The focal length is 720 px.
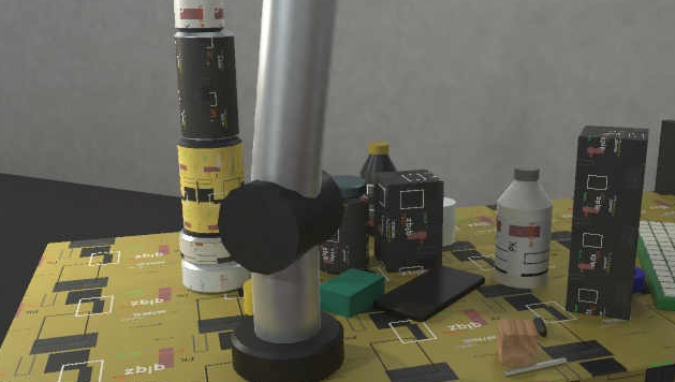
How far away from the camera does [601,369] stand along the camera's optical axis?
0.660 metres

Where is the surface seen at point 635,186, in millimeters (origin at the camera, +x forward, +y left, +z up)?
(723, -307, 5)

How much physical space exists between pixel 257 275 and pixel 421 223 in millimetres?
311

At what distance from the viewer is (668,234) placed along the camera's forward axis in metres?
0.991

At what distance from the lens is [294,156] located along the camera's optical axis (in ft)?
1.985

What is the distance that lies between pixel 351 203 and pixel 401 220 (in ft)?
0.225

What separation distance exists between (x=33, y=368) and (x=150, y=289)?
0.200m

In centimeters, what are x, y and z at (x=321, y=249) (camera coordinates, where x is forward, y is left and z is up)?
(90.3, 2.0, -7.4)

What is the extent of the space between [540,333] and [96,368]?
17.26 inches

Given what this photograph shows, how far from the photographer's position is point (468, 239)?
103.0 cm

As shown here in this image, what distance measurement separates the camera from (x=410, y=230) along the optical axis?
901 millimetres

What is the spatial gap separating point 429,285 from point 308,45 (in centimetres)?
37.6

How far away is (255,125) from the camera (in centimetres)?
61.5

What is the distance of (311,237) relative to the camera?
62.4cm

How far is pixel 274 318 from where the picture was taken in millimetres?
648

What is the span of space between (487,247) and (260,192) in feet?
1.592

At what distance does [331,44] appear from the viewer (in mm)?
593

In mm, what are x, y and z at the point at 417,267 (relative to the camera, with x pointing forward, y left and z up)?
(916, -103, -99)
